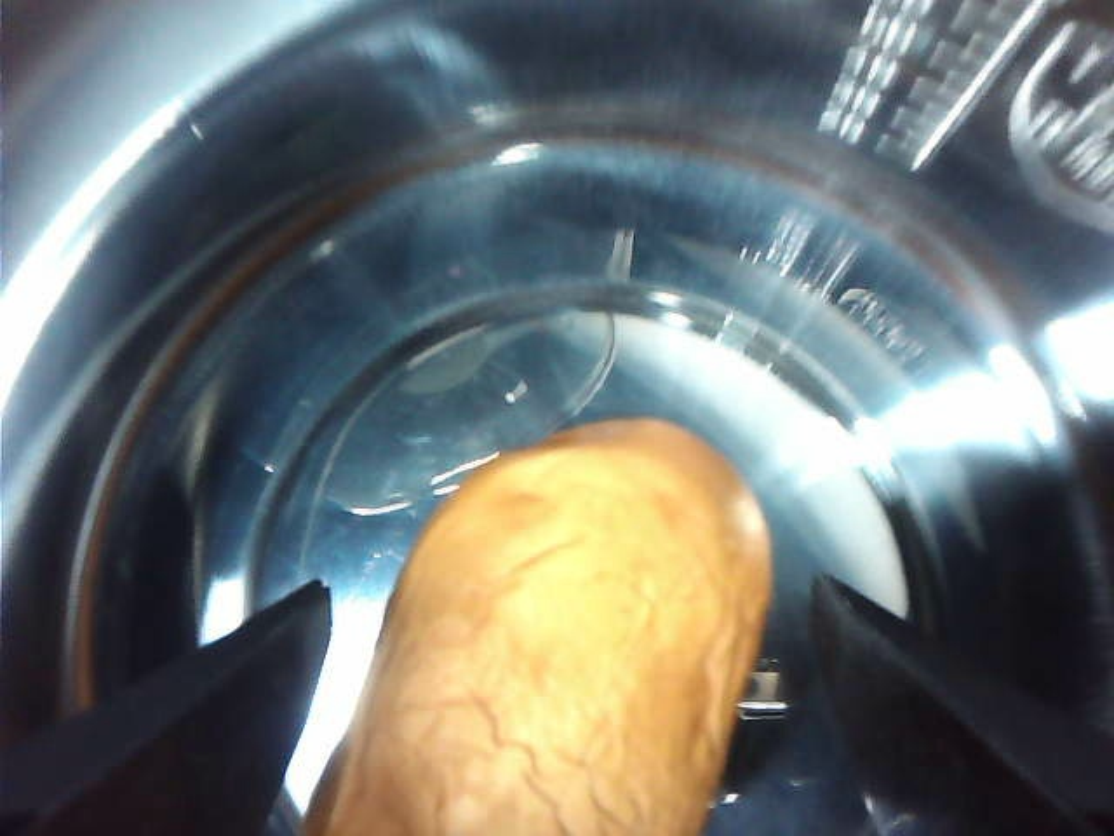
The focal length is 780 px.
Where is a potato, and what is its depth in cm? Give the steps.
Pixel: (566, 653)
Opposite edges: (395, 596), (735, 709)
Apparent size = √((735 − 395)² + (709 − 596)²) = 358 px
Actual size ≈ 4.3 cm
Distance from the camera = focal length × actual size ÷ apparent size = 780 × 4.3 ÷ 358 = 9.4 cm
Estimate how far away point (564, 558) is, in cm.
9.0
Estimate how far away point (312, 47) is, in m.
0.114
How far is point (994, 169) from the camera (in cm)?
10.9
